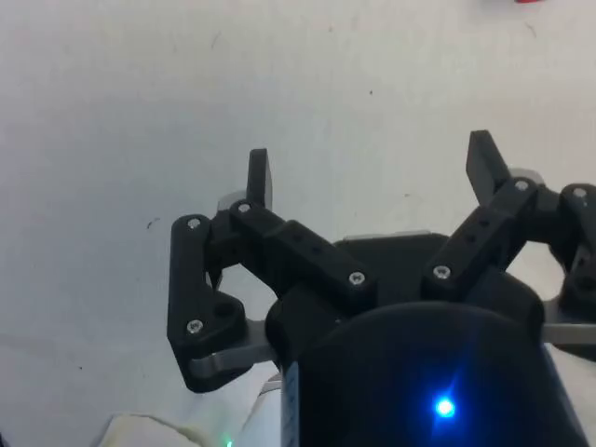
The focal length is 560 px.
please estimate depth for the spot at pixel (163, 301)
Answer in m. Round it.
About 0.56 m.
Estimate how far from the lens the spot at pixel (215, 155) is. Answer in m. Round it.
About 0.46 m.
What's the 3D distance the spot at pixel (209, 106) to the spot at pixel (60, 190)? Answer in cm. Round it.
About 15 cm.
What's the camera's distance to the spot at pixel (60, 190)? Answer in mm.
About 472 mm.
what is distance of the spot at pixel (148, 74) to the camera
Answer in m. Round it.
About 0.42 m.
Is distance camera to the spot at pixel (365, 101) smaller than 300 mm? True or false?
False.
